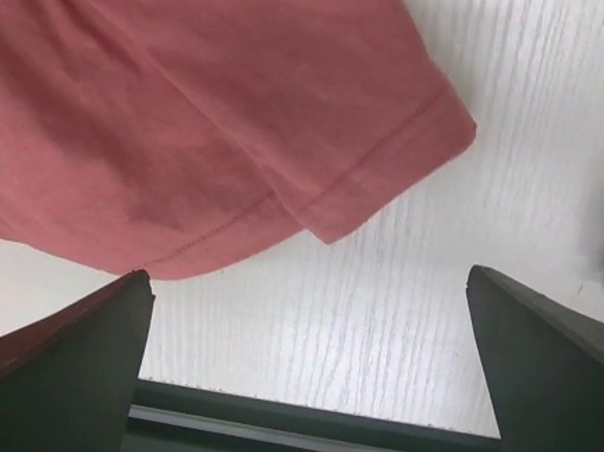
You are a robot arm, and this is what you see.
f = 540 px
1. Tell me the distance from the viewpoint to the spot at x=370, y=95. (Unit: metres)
Approx. 0.191 metres.
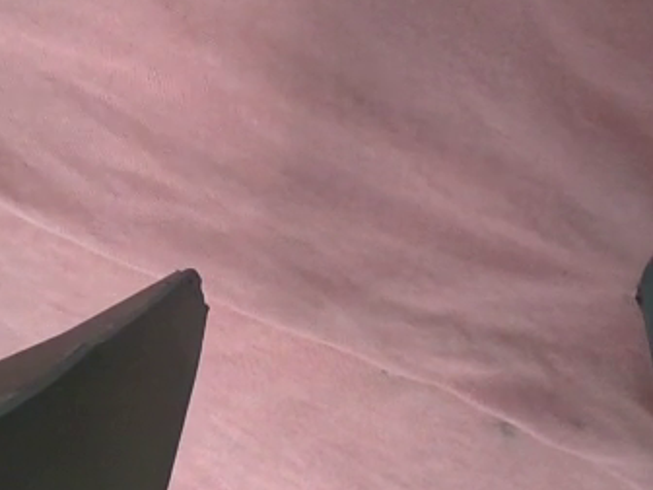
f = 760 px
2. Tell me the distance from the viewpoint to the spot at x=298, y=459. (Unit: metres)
Approx. 0.216 metres.
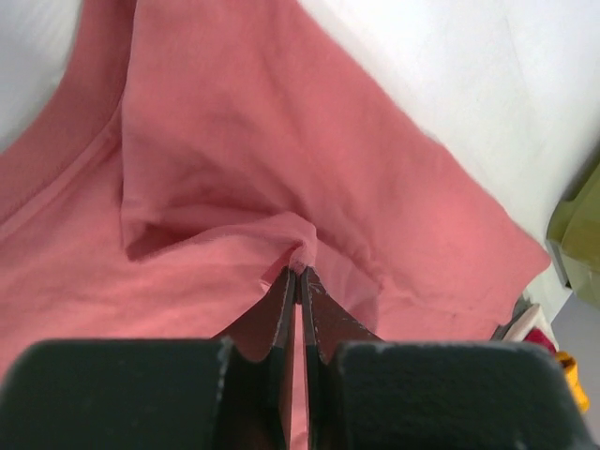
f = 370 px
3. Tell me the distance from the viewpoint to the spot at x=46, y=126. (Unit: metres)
Approx. 0.155 metres.
